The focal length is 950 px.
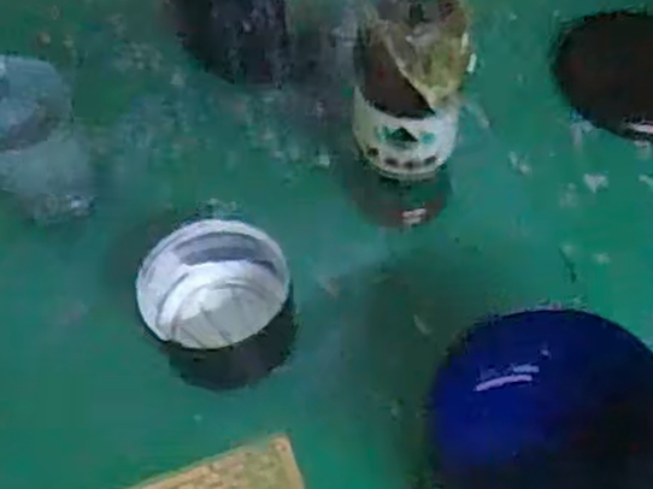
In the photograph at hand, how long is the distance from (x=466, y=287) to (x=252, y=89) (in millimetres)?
227

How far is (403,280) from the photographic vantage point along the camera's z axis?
0.616 metres

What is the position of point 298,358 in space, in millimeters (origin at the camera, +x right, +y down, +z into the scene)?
(-18, 73, 602)

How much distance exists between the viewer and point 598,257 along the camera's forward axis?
63.0 cm

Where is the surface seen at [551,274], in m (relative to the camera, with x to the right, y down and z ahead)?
(0.149, 0.020, 0.621)

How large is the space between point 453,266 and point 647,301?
128 millimetres

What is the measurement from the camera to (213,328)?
0.605 metres

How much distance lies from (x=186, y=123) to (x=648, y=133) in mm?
339

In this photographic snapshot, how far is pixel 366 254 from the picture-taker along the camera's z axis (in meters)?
0.624

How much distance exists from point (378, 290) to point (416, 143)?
0.353 ft

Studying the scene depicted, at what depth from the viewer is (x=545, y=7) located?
2.493 ft

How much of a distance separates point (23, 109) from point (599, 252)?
39.6 cm

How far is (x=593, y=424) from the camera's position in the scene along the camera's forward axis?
47.5 cm

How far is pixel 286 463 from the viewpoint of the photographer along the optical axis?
0.554 metres

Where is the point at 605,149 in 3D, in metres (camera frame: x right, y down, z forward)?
(0.203, -0.068, 0.684)

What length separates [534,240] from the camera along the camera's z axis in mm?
634

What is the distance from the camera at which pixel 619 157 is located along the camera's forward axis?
0.678 metres
